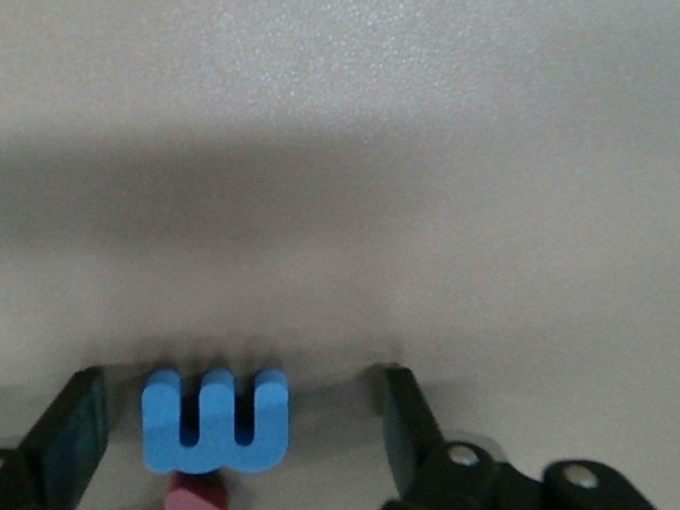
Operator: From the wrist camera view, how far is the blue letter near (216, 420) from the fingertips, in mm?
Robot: About 23mm.
